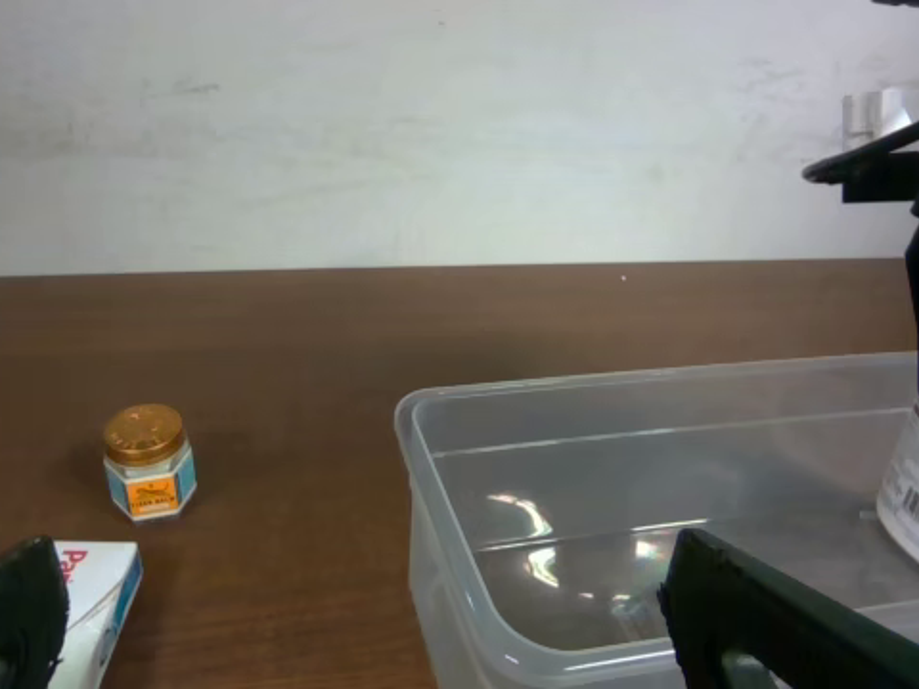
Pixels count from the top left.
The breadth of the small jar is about 4.2 cm.
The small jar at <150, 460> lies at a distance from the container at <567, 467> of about 20.2 cm.
